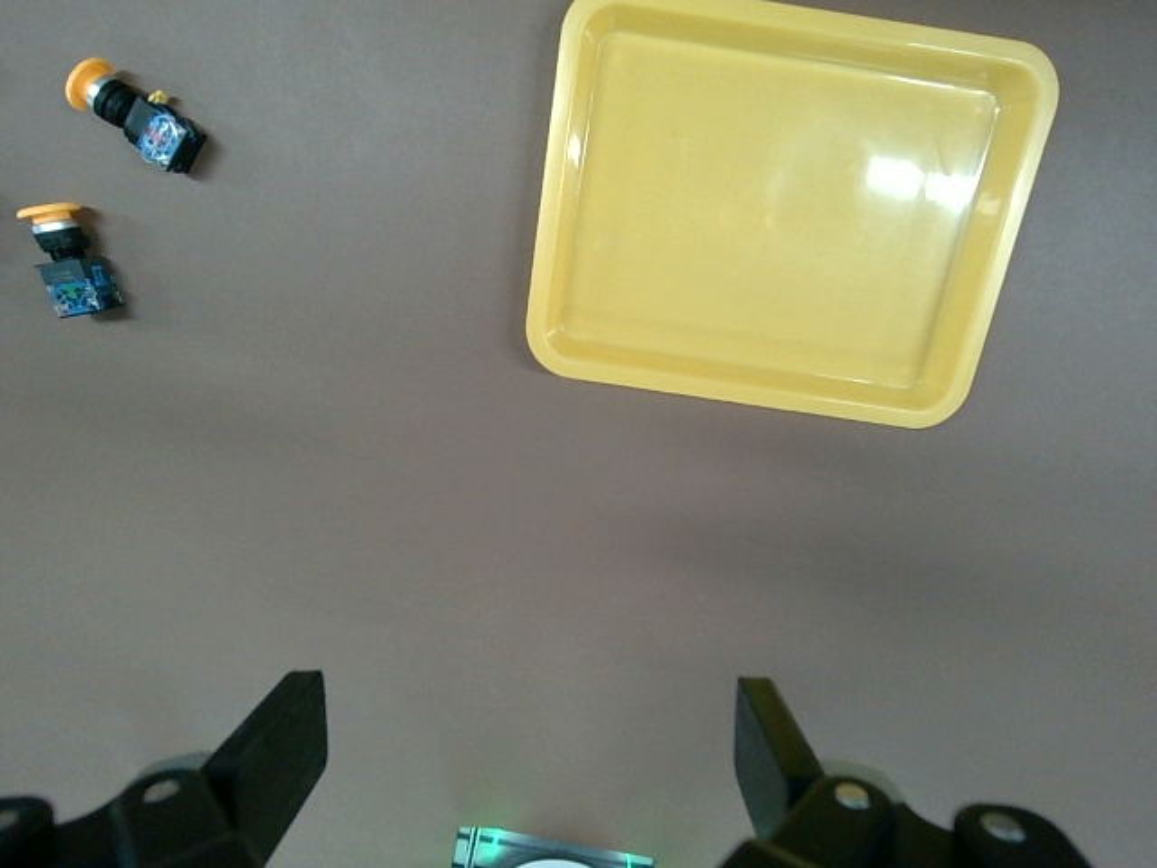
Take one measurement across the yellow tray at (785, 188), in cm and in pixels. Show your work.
Actual span ≈ 33.1 cm
Opposite edges: (547, 172), (1012, 239)
Span in pixels = √((1012 - 547)² + (239 - 172)²) = 470 px
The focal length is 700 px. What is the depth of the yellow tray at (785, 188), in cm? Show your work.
Depth = focal length · actual span / span in pixels = 700 · 33.1 / 470 = 49.3 cm
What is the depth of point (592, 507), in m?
0.581
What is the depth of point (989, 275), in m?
0.497
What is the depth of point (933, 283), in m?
0.522
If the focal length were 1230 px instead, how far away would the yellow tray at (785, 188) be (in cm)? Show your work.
Depth = focal length · actual span / span in pixels = 1230 · 33.1 / 470 = 86.6 cm
